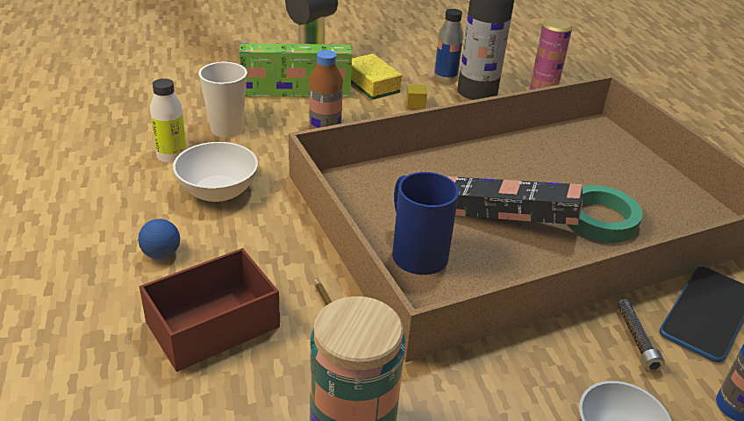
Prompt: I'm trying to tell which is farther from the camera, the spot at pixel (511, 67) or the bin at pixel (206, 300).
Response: That would be the spot at pixel (511, 67).

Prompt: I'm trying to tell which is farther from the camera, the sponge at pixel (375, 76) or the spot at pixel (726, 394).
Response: That would be the sponge at pixel (375, 76).

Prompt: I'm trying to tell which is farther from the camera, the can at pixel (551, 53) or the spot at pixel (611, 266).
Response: That would be the can at pixel (551, 53).

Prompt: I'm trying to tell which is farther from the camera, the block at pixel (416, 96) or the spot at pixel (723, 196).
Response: That would be the block at pixel (416, 96).

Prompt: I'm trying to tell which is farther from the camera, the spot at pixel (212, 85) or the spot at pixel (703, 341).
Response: That would be the spot at pixel (212, 85).

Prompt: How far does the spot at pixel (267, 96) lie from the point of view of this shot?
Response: Somewhere near 132.0 cm.

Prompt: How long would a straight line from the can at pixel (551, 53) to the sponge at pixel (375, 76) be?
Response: ~31.9 cm

